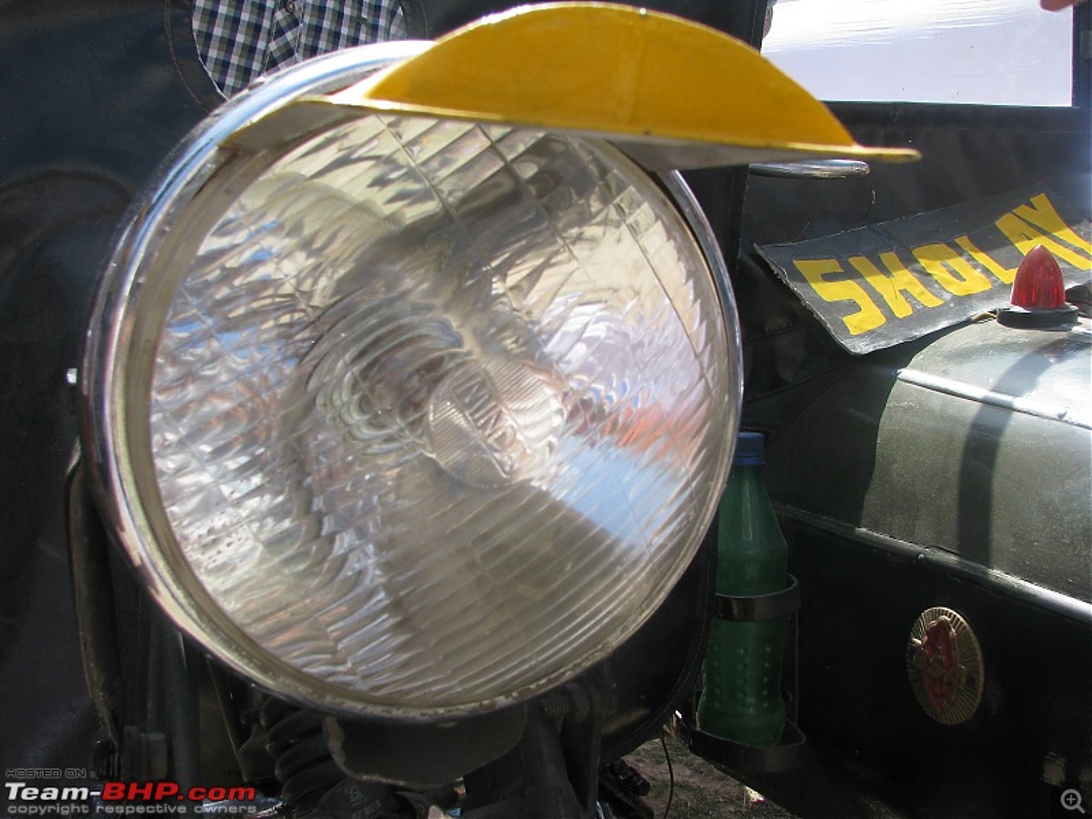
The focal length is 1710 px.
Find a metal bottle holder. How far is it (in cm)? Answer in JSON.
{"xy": [789, 691], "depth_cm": 116.9}
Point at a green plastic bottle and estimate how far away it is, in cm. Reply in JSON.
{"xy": [747, 643], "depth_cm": 114.2}
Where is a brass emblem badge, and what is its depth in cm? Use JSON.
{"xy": [945, 666], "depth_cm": 103.7}
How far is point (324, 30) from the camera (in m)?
1.005
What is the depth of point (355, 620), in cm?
80.4
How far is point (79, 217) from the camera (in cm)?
98.3
